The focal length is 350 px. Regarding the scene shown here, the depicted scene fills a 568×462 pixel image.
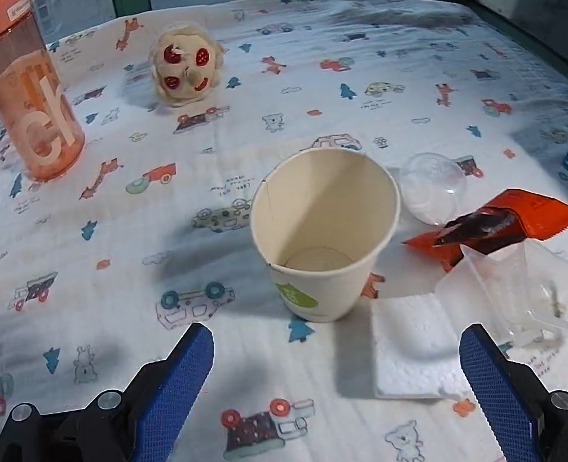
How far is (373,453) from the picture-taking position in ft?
0.52

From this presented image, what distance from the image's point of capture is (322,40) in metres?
0.43

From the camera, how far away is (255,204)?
0.16 m

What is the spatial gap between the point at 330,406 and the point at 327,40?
0.44 m

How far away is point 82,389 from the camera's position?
185mm

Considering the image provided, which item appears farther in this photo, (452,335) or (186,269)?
(186,269)

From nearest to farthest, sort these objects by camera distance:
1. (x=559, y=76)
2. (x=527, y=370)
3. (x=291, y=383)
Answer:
(x=527, y=370), (x=291, y=383), (x=559, y=76)

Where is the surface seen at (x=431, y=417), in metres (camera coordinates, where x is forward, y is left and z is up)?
(0.167, -0.082, -0.108)

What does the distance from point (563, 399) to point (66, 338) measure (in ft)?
0.89

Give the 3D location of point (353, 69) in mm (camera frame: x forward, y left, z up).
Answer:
(381, -79, 194)

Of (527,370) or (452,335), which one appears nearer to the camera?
(527,370)

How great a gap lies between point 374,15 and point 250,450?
588mm

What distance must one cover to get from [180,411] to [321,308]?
10.6 centimetres

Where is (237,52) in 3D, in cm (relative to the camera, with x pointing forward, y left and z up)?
(41.5, 6.9, 23.3)

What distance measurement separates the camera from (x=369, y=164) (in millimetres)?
171

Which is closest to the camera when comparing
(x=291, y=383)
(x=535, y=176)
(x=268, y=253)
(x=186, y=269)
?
(x=268, y=253)

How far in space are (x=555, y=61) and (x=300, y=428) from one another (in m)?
0.69

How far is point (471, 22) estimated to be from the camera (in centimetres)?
50.7

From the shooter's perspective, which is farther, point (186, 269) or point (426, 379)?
point (186, 269)

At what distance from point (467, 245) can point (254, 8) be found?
495 mm

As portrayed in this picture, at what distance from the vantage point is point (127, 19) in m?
0.39

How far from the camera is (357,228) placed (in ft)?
0.64

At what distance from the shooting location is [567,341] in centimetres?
17.7
